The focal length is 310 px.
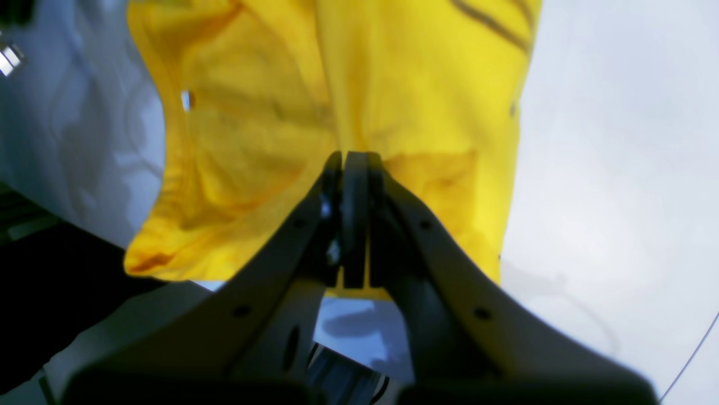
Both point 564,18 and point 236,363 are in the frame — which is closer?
point 236,363

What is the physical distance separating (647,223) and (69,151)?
476mm

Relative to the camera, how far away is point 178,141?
0.24m

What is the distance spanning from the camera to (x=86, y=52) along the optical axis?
0.27m

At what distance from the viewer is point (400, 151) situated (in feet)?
0.61

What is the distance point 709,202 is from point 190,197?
0.32m

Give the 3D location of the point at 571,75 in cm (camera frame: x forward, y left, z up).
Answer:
(15.1, -10.4, 6.3)

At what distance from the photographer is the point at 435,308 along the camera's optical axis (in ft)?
0.21

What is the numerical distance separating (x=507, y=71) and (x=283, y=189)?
0.524 ft

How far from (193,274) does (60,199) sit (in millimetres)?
232

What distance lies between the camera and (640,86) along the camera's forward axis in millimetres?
143

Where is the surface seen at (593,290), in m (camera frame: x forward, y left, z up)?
(0.173, -0.132, -0.050)

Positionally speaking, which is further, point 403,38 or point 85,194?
point 85,194

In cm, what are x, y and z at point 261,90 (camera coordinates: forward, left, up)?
(20.9, 6.7, 7.6)

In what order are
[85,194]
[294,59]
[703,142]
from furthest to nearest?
[85,194], [294,59], [703,142]

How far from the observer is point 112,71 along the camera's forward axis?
26.0cm

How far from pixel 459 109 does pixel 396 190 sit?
97 millimetres

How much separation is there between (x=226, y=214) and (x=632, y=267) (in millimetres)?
267

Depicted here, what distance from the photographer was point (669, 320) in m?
0.16

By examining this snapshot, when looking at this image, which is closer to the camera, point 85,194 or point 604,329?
point 604,329

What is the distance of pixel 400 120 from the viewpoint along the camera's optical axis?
0.592ft

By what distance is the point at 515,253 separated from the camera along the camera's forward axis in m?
0.18

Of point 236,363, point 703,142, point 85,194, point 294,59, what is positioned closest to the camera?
point 236,363
